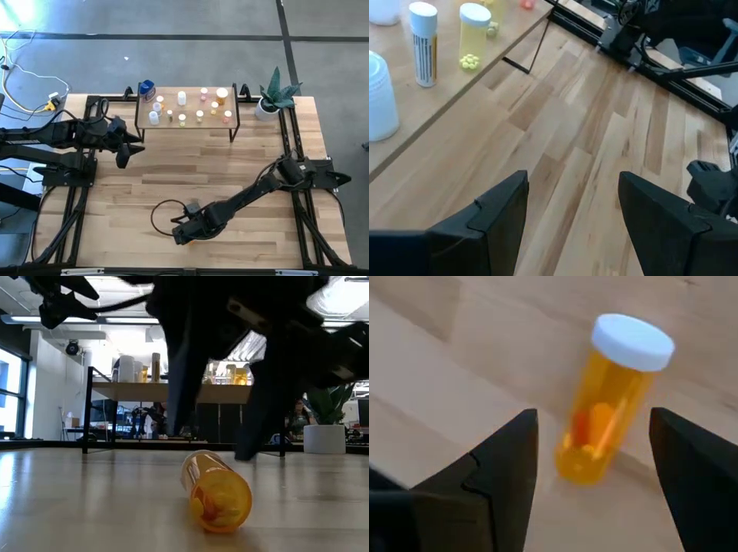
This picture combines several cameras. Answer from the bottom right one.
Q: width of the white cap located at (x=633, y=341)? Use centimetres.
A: 2.7 cm
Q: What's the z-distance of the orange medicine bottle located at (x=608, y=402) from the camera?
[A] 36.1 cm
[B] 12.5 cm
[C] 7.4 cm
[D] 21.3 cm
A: B
